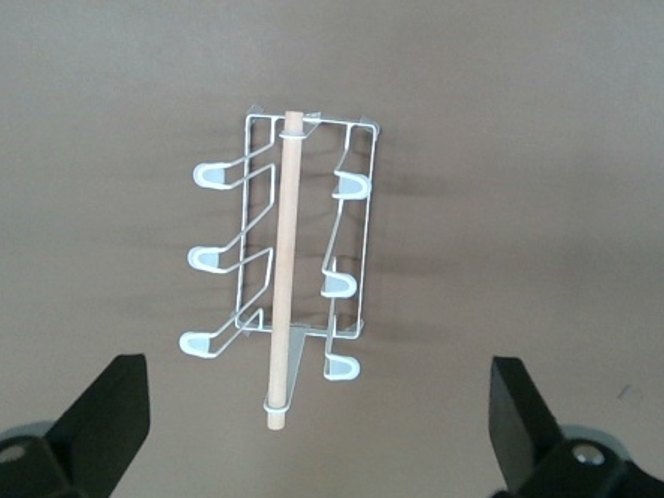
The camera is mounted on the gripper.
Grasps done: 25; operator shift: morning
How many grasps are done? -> 25 grasps are done.
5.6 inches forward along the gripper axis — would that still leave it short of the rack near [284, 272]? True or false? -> true
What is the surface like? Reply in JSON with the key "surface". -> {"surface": "plain grey-brown"}
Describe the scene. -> A white wire rack with a light wooden rod along its middle is seen against a plain grey-brown surface. Its wire arms end in pale rounded tips on both sides. Two dark gripper fingers show at the lower corners.
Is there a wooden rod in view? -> Yes, there is a light wooden rod in view.
